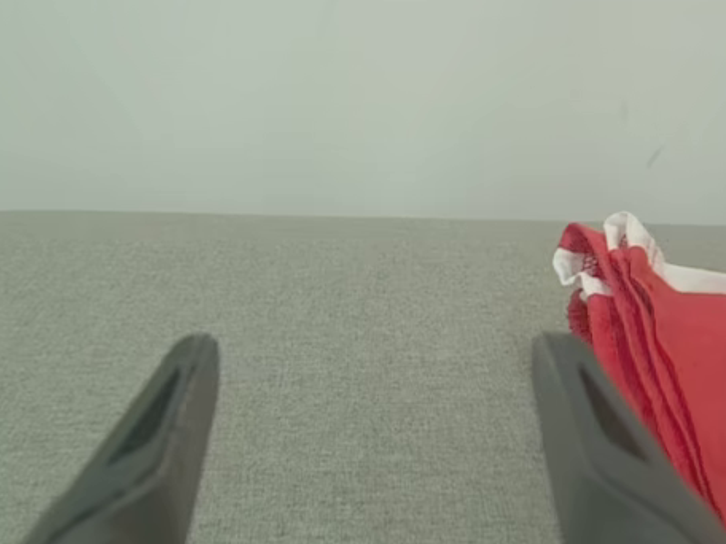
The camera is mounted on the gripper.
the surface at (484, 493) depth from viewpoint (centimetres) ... 26.0
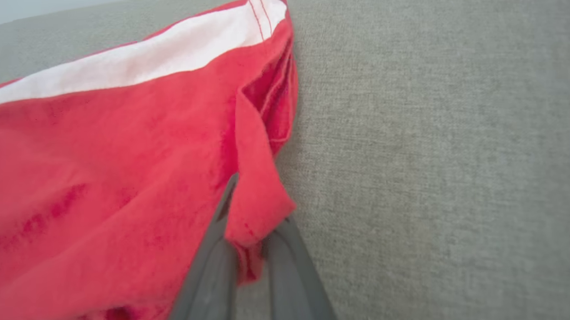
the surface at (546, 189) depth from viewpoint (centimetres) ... 8.7
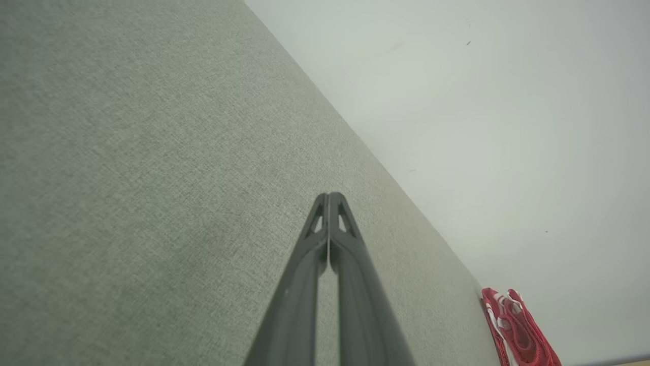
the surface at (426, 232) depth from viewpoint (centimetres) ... 46.3
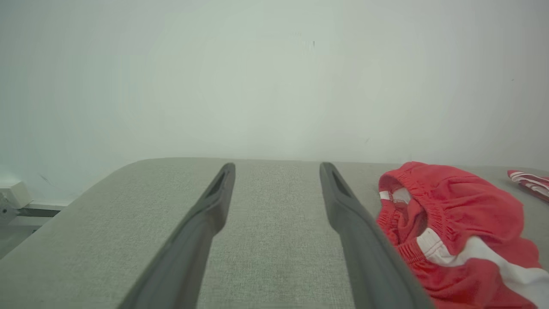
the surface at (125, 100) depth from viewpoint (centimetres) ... 55.4
